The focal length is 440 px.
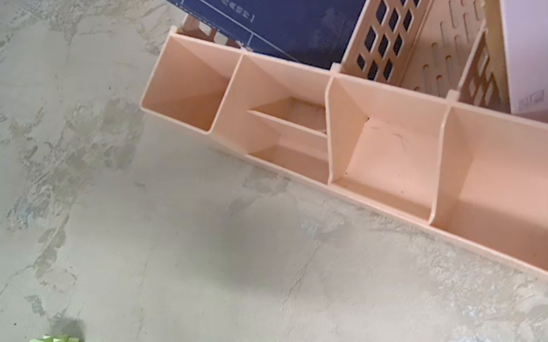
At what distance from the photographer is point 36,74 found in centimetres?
67.2

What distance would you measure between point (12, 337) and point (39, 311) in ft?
0.151

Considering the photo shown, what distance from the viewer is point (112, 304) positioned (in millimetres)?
467

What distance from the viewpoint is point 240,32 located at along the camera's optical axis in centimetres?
32.6

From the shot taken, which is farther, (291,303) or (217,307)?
(217,307)

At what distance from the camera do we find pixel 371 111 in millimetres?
317

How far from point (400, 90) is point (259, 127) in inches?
5.54

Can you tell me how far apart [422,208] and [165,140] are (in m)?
0.304

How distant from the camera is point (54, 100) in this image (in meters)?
0.630

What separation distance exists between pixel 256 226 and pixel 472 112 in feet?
0.734

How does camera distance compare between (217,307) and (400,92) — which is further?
(217,307)

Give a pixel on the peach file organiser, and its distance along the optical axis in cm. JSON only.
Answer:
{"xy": [391, 165], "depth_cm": 31.4}

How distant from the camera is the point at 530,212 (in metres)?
0.279

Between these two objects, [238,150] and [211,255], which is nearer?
[238,150]

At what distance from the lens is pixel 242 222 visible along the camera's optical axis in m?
0.414

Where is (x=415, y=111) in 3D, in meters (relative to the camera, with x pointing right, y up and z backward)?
(0.090, 0.034, -0.274)

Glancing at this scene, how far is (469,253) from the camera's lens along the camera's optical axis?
0.990ft

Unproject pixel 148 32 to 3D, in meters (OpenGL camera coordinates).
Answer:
(-0.146, 0.154, -0.572)
